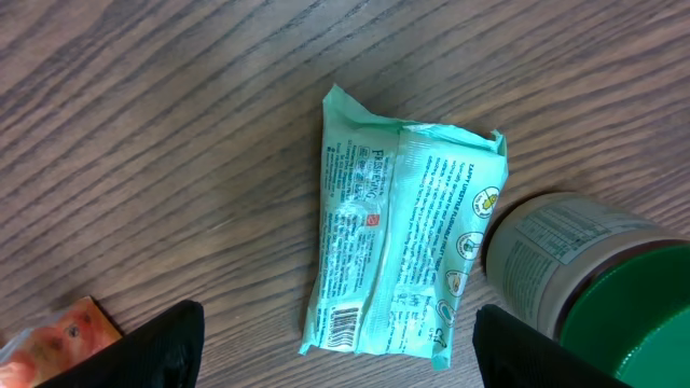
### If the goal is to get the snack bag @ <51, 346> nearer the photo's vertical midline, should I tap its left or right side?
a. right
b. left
b

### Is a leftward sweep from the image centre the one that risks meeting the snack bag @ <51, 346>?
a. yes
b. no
a

